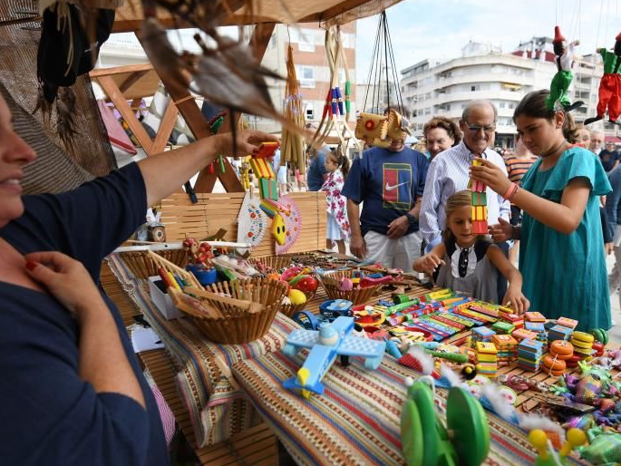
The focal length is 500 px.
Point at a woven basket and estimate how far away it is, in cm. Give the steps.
Location: (222, 304)
Edges: (148, 255), (273, 318)
Apparent size = √((273 - 148)² + (318 - 255)²) = 140 px
True size ≈ 26.2 cm
Distance = focal length × true size / apparent size = 500 × 26.2 / 140 = 93.6 cm
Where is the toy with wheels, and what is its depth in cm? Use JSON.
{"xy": [446, 446], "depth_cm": 60.7}
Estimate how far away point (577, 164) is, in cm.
122.4
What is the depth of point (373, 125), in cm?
146.4
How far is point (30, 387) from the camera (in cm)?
49.7
